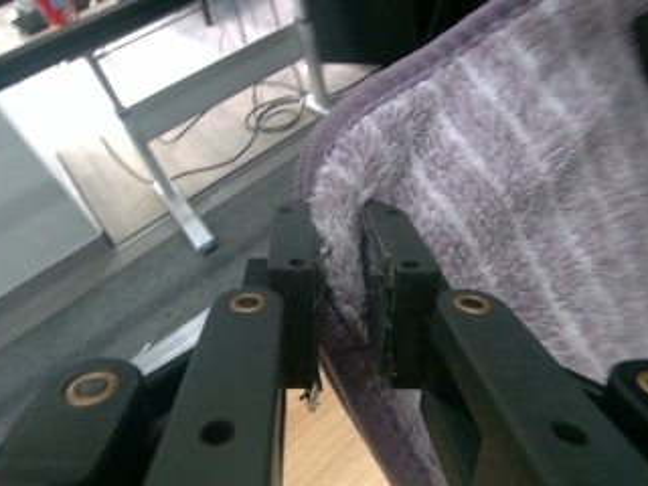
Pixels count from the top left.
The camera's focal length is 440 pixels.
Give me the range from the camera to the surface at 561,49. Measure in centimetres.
Somewhere near 13.1 cm.
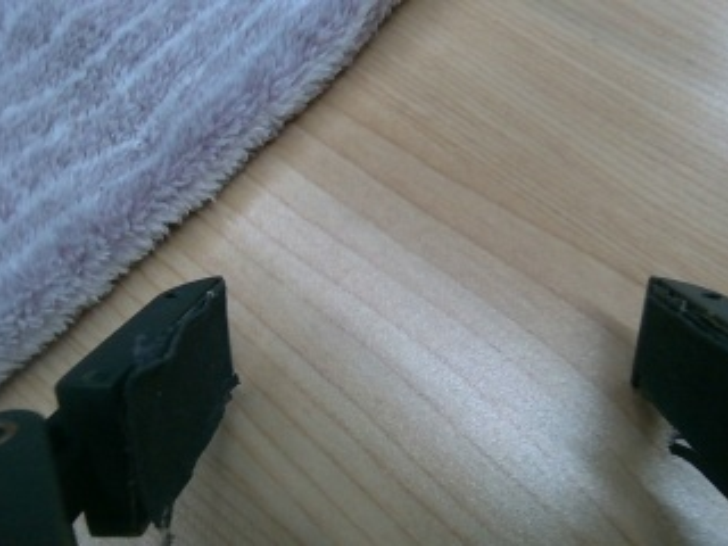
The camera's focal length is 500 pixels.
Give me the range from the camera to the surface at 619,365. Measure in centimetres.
Somewhere near 10.1 cm.
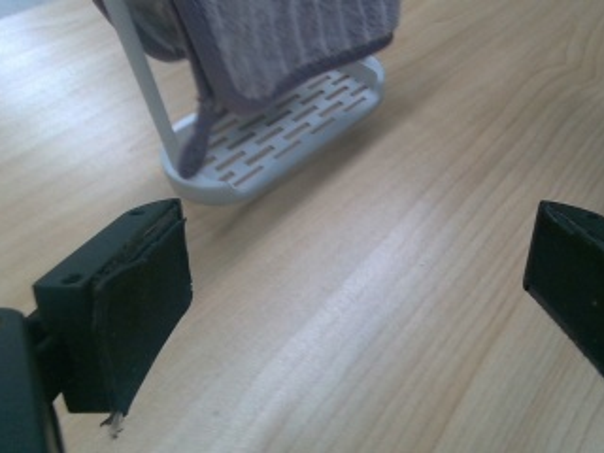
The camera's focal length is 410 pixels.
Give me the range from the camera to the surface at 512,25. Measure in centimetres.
Somewhere near 35.0 cm.
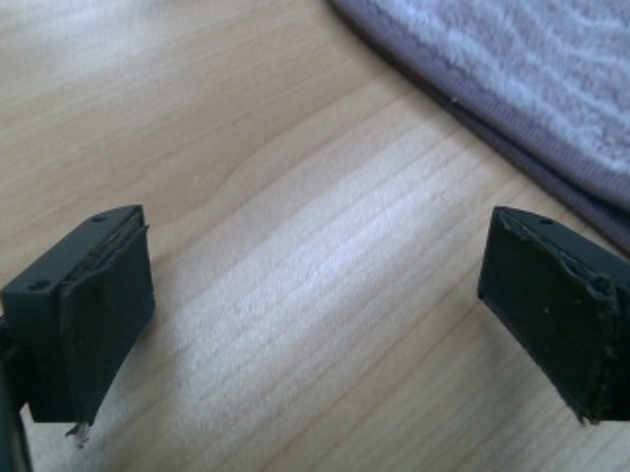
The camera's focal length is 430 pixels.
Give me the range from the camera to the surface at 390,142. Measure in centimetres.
Somewhere near 13.0 cm.
